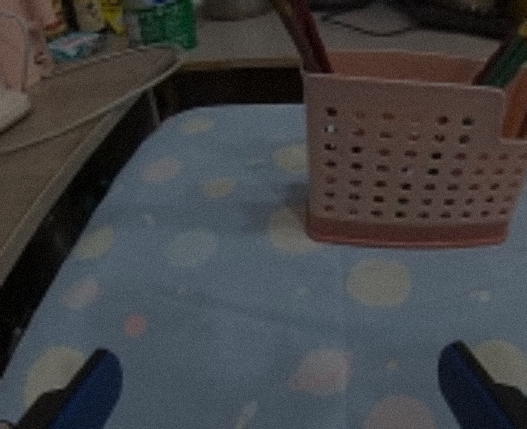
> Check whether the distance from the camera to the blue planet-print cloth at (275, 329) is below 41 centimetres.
yes
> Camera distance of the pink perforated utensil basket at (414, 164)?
26.0 centimetres
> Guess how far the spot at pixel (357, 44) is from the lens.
60.5 centimetres
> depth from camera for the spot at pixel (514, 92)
26.2 centimetres
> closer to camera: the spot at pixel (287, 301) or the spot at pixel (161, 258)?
the spot at pixel (287, 301)
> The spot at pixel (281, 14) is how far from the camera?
20.6 centimetres
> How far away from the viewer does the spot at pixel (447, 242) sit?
30.2 centimetres
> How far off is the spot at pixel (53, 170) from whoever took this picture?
33.7 centimetres
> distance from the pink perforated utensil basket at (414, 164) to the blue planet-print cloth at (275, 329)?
15.3 centimetres
